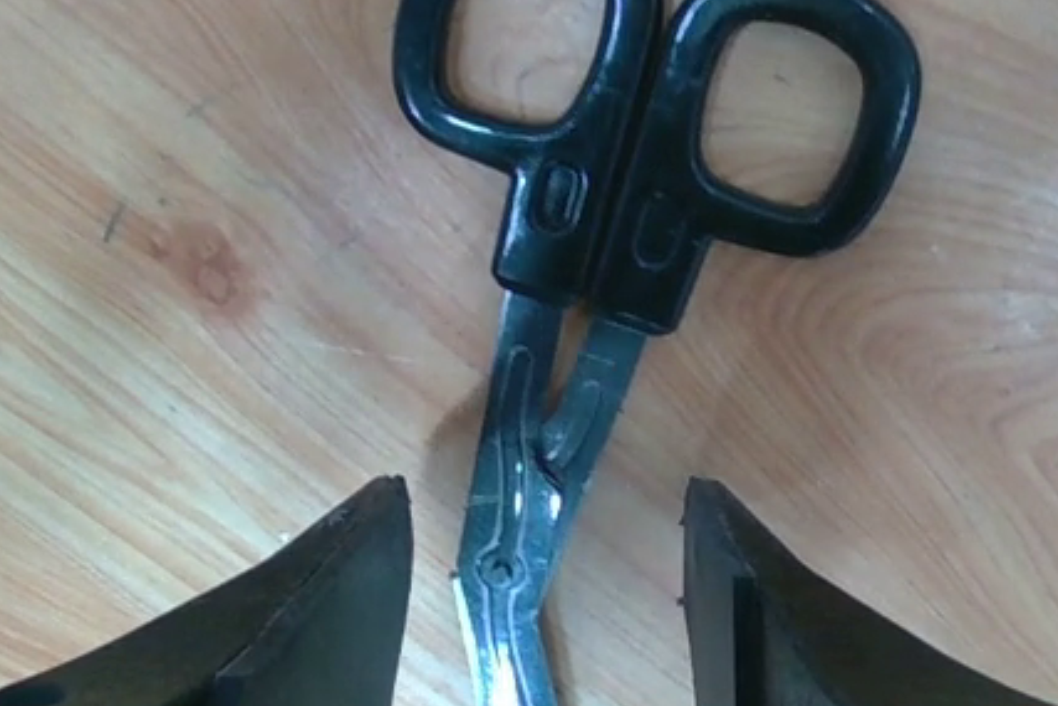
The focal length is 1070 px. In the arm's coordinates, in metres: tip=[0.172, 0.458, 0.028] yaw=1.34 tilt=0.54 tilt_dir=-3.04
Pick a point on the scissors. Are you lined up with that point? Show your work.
Scissors: pixel (615, 216)
Spot straight below the gripper: (549, 495)
Gap right in the image ≈ 0.009 m
Gap up in the image ≈ 0.041 m
Image right, in the arm's axes = (cos(yaw), sin(yaw)) = (cos(1.34), sin(1.34)) = (0.229, 0.973)
Image up, in the arm's axes = (-sin(yaw), cos(yaw)) = (-0.973, 0.229)
Move = gap right * image right + gap up * image up = 0.009 * (0.229, 0.973) + 0.041 * (-0.973, 0.229) = (-0.038, 0.018) m
Goal = tip + move = (0.172, 0.458) + (-0.038, 0.018) = (0.134, 0.476) m
Distance to move = sqrt((-0.038)^2 + 0.018^2) = 0.042 m
Lined up (within 0.02 m)? 0.042 >= 0.02, so no
